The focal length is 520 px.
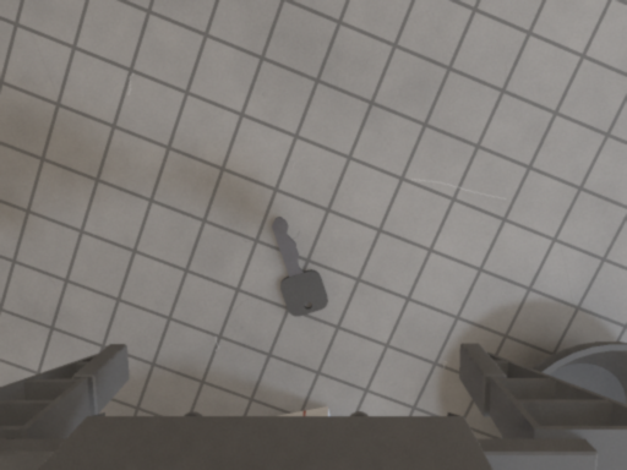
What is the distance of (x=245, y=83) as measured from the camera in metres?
0.237

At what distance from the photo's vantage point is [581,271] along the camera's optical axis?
0.255 m

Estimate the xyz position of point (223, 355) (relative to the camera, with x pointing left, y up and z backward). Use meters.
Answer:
(0.046, -0.062, -0.265)

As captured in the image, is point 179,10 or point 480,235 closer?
point 179,10

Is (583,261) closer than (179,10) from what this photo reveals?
No

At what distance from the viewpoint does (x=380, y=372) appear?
0.267 metres

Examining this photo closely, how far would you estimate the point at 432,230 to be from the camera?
25.1 centimetres

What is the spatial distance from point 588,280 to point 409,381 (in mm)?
102

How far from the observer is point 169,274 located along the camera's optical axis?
256 millimetres

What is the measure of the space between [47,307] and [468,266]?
0.693 feet

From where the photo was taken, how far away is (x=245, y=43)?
0.233m

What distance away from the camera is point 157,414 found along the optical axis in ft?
0.894

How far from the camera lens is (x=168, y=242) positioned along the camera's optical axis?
25.3cm

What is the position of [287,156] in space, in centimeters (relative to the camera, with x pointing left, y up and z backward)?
(1.2, 3.7, -24.4)

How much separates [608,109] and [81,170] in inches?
9.74

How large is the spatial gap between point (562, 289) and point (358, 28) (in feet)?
0.525

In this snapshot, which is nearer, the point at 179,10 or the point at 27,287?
the point at 179,10
